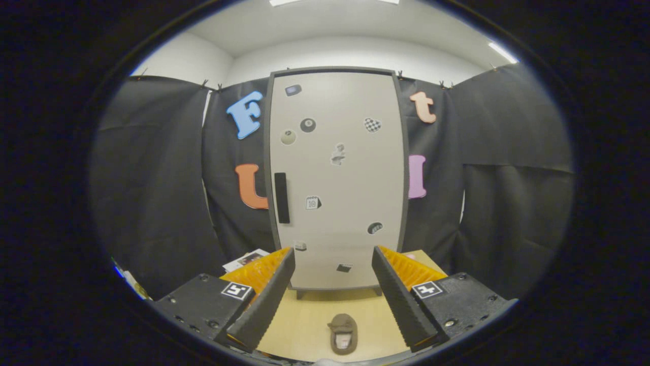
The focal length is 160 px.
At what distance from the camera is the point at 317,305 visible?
475 mm

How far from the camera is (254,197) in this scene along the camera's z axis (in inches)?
34.71

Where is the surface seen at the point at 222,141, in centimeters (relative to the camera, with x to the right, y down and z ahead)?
(-70.8, -33.3, 87.3)

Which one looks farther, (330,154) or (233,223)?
(233,223)

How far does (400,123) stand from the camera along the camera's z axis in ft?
1.31

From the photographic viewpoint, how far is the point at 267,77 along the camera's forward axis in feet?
2.88

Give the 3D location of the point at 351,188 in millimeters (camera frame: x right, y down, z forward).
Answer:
(56, 11, 428)

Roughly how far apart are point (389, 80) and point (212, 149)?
1081 millimetres

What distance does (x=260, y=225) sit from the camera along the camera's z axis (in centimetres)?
88.7

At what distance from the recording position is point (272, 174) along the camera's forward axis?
1.400 ft

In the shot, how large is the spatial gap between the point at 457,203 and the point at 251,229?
1.43 m

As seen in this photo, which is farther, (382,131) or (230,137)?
(230,137)

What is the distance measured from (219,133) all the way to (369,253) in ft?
3.79

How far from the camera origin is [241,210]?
882mm

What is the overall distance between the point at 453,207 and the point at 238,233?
151.6 centimetres

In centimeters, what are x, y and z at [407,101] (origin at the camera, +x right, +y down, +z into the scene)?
(53.7, -66.3, 89.2)

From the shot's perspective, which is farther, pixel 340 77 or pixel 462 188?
pixel 462 188

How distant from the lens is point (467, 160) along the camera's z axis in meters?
0.84

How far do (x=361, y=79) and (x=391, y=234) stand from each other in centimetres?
54.5

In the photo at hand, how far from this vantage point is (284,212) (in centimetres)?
43.5

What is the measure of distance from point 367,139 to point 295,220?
323 millimetres
